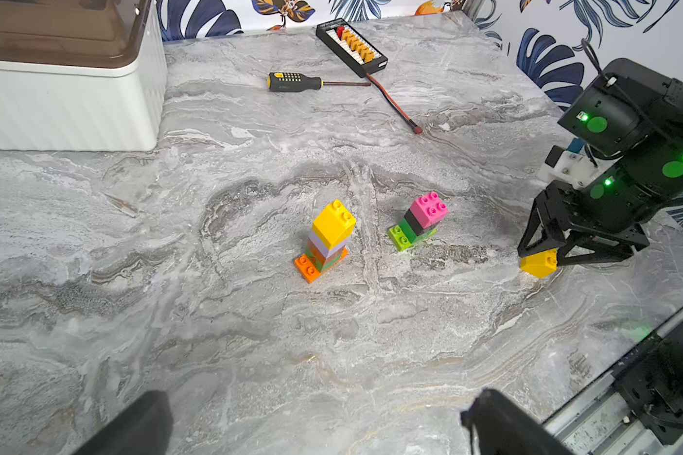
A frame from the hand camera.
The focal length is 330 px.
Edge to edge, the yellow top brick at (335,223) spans 4.0 cm.
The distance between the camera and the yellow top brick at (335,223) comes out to 33.4 cm.
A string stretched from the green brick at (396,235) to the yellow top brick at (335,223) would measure 13.4 cm.
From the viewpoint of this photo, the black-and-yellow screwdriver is 53.6 cm away.
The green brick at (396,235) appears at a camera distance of 43.6 cm.
